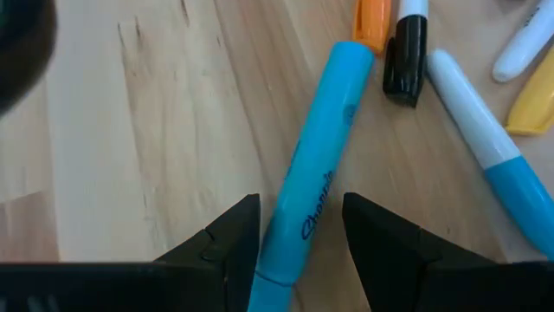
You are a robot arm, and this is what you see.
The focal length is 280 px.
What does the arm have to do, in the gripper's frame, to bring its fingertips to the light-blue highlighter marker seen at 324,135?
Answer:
It's 0.3 inches right, 1.1 inches up and 0.1 inches forward.
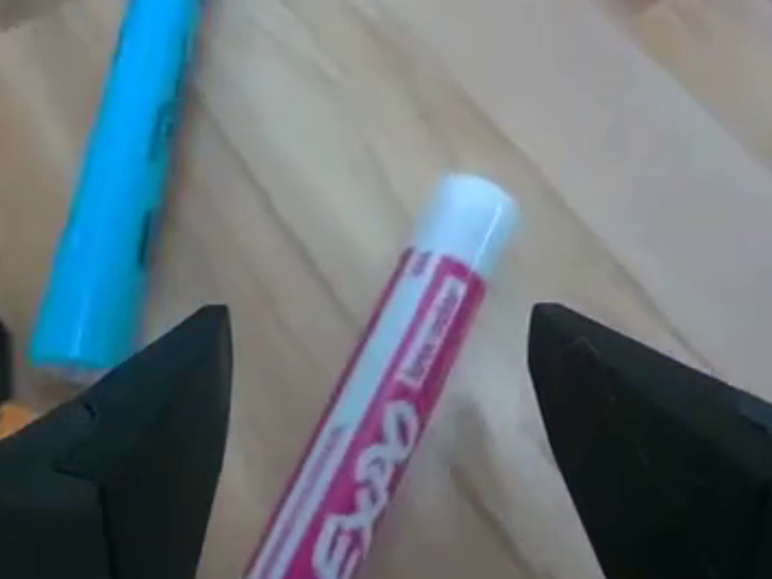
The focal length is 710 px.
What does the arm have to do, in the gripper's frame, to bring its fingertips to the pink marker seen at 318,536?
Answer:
It's 0.4 inches left, 1.3 inches down and 0.4 inches back.
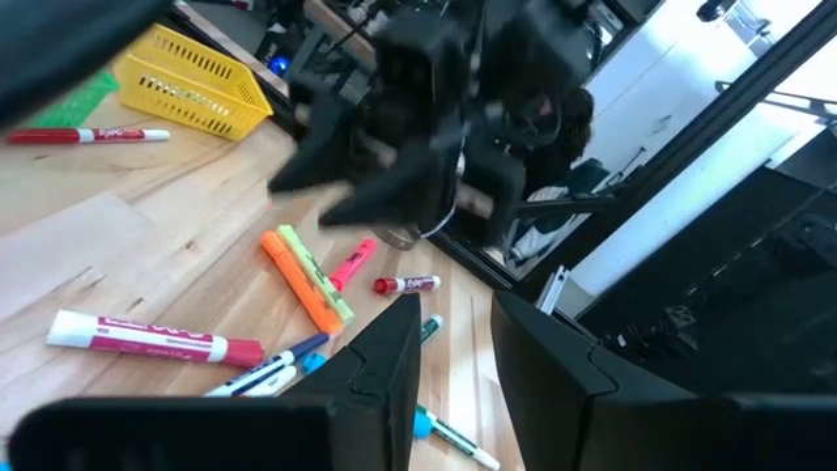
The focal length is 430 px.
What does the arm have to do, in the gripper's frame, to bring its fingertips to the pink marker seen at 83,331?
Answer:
It's 7.8 inches left, 2.8 inches down and 4.1 inches forward.
